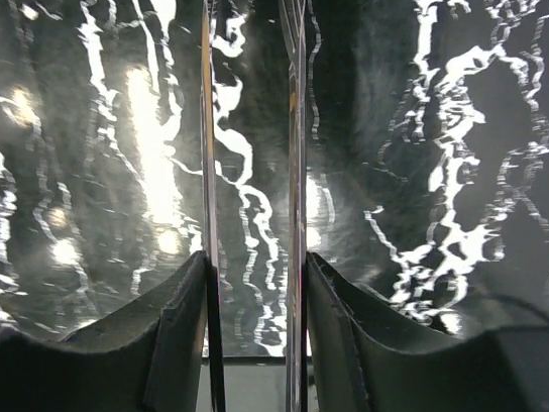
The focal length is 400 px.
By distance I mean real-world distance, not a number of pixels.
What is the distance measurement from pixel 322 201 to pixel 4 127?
8.38 inches

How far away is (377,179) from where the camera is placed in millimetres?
251

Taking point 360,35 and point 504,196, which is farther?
point 504,196

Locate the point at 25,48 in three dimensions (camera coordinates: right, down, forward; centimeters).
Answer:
(-15.0, -9.4, 23.1)

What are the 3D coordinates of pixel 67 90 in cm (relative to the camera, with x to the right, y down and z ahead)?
(-12.8, -7.1, 23.9)

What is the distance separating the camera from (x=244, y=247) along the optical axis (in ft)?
0.901

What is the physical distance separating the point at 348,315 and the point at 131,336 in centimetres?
4.5

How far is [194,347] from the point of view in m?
0.113

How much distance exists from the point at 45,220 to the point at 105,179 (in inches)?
2.32

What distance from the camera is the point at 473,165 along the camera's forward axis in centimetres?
24.5

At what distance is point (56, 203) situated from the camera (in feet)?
0.882

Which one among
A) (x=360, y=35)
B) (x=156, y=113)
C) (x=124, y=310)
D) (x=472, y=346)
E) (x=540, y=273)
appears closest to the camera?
(x=472, y=346)

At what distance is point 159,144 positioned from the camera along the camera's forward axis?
0.250m

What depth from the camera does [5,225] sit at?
277 millimetres

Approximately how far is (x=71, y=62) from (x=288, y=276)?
19.5cm

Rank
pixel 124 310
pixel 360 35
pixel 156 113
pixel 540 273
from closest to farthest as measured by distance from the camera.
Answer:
pixel 124 310 < pixel 360 35 < pixel 156 113 < pixel 540 273

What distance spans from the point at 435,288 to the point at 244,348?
0.491 feet

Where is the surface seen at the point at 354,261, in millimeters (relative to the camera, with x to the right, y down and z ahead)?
(55, 38, 274)

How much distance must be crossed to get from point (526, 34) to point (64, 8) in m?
0.258

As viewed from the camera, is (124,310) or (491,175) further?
(491,175)

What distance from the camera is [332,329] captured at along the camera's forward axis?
0.299 feet

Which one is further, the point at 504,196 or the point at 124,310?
the point at 504,196

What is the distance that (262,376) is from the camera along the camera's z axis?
1.038 feet
